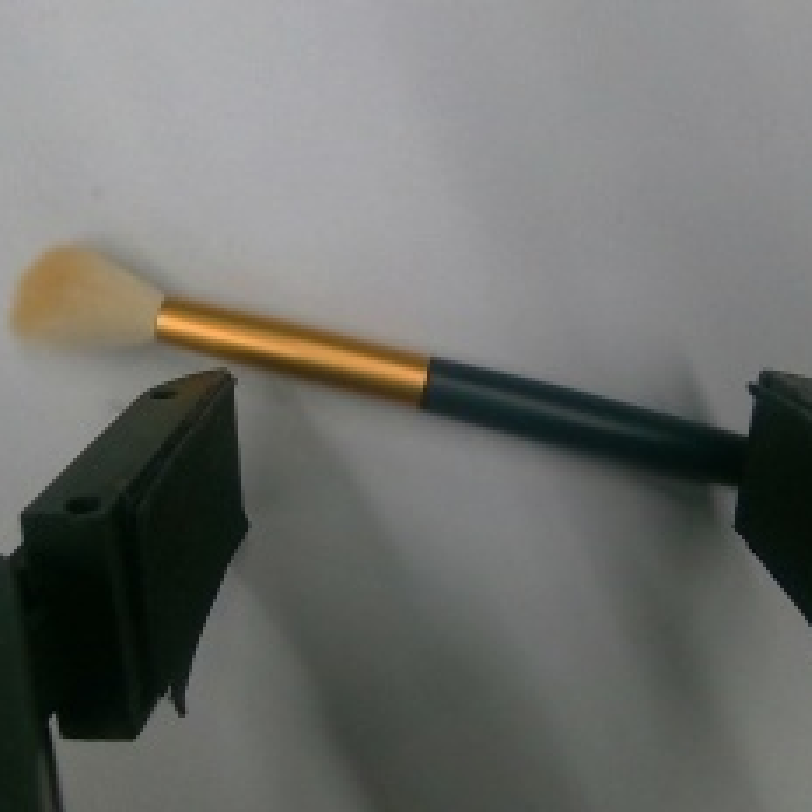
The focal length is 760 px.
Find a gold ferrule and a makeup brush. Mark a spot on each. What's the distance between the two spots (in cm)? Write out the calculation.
Gold ferrule: at (379, 369), depth: about 10.5 cm
Makeup brush: at (89, 306), depth: about 10.2 cm
Gap across the image: about 4.0 cm
Depth gap = 10.5 - 10.2 = 0.3 cm
Total distance = sqrt(gap across the image^2 + depth gap^2) = sqrt(4.0^2 + 0.3^2) = 4.0 cm
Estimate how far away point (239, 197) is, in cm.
10.4
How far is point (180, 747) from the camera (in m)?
0.108
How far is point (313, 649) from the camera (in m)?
0.108
